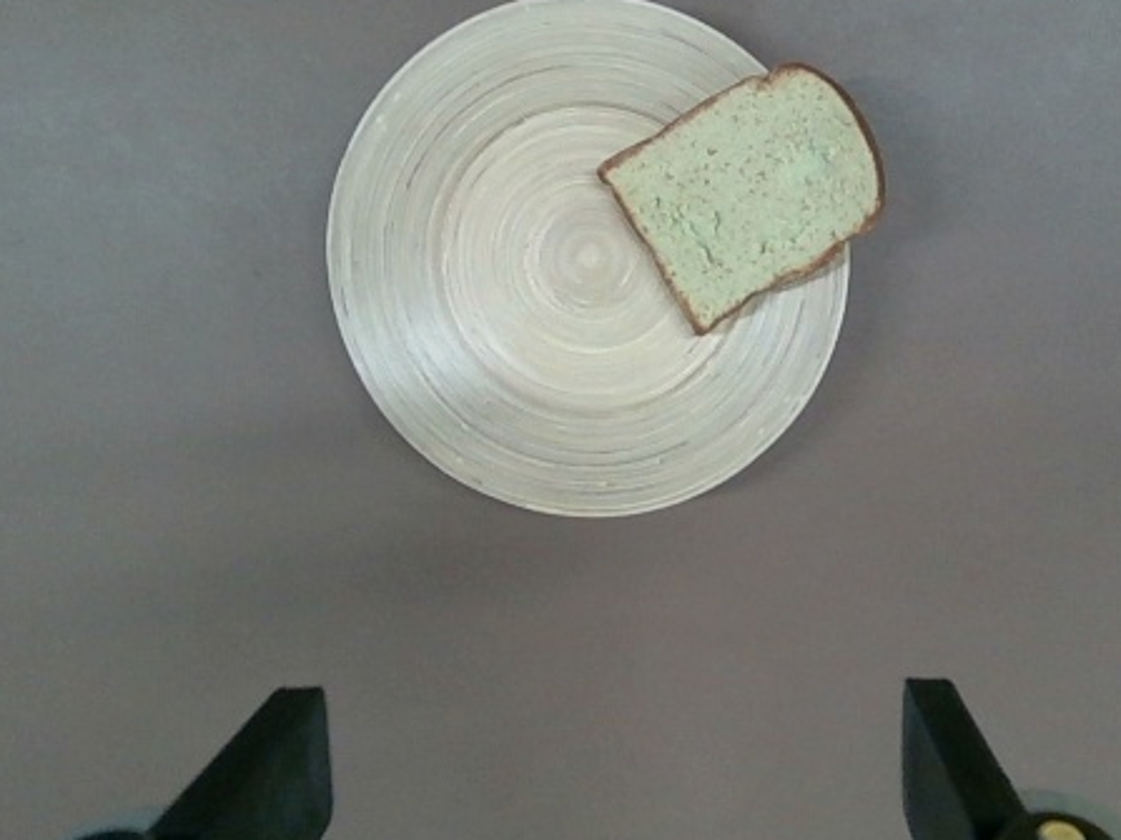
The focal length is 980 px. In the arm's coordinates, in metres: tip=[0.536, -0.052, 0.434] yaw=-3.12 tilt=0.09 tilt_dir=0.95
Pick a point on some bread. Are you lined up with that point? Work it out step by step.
Bread: at (751, 191)
Spot straight below the gripper: (700, 331)
Gap right in the image ≈ 0.030 m
Gap up in the image ≈ 0.080 m
Image right, in the arm's axes = (cos(yaw), sin(yaw)) = (cos(-3.12), sin(-3.12)) = (-1.000, -0.022)
Image up, in the arm's axes = (-sin(yaw), cos(yaw)) = (0.022, -1.000)
Move = gap right · image right + gap up · image up = 0.030 · (-1.000, -0.022) + 0.080 · (0.022, -1.000) = (-0.028, -0.081) m
Target = tip + move = (0.536, -0.052) + (-0.028, -0.081) = (0.508, -0.133) m
Length of the move = √((-0.028)² + (-0.081)²) = 0.086 m
Lined up (within 0.02 m)? 0.086 ≥ 0.02, so no
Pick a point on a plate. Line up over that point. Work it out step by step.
Plate: at (515, 329)
Spot straight below the gripper: (700, 331)
Gap right in the image ≈ -0.114 m
Gap up in the image ≈ -0.001 m
Image right, in the arm's axes = (cos(yaw), sin(yaw)) = (cos(-3.12), sin(-3.12)) = (-1.000, -0.022)
Image up, in the arm's axes = (-sin(yaw), cos(yaw)) = (0.022, -1.000)
Move = gap right · image right + gap up · image up = -0.114 · (-1.000, -0.022) + (-0.001) · (0.022, -1.000) = (0.114, 0.004) m
Target = tip + move = (0.536, -0.052) + (0.114, 0.004) = (0.650, -0.048) m
Length of the move = √(0.114² + 0.004²) = 0.114 m
Lined up already (within 0.02 m)? 0.114 ≥ 0.02, so no
